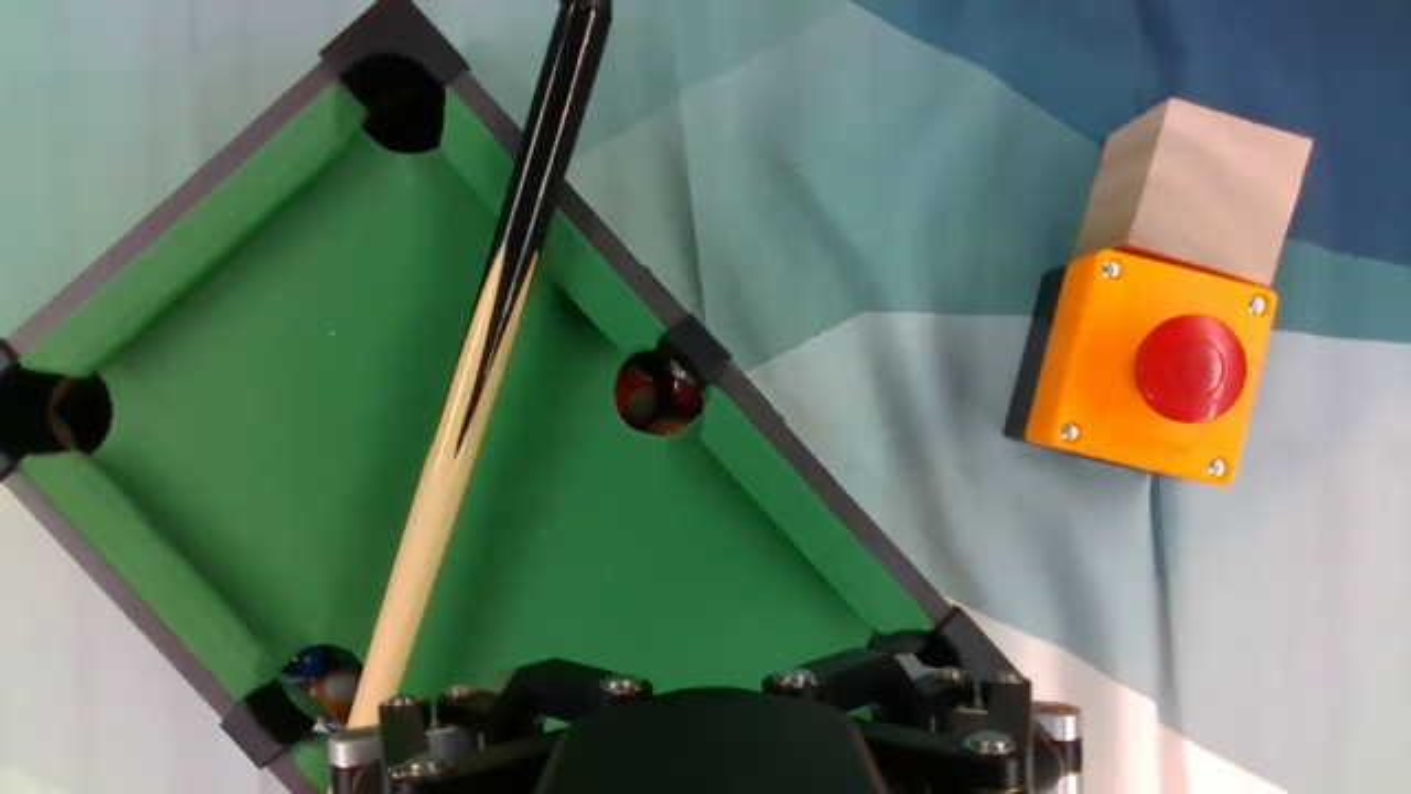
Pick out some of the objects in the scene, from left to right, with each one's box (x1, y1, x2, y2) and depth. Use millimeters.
1. green mini pool table: [4, 0, 950, 723], 386 mm
2. wooden cue stick: [348, 0, 611, 728], 351 mm
3. billiard ball: [615, 366, 657, 428], 408 mm
4. billiard ball: [668, 362, 703, 419], 409 mm
5. orange emergency stop button: [1025, 249, 1277, 485], 364 mm
6. wooden block: [1074, 99, 1312, 285], 386 mm

